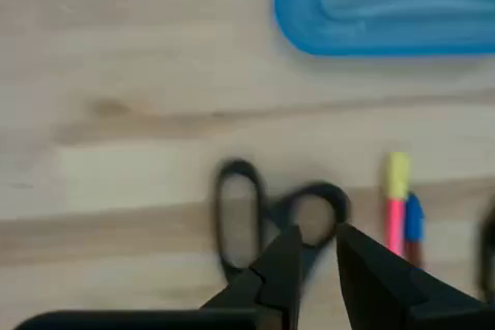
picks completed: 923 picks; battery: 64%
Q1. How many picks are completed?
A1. 923 picks

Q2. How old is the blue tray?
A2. Can't tell from the photo

Q3. Are my finger tips less than 3.2in off from the scissors @ <273, 216>?
A3. yes

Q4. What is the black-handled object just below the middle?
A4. A pair of scissors

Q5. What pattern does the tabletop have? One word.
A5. Woodgrain

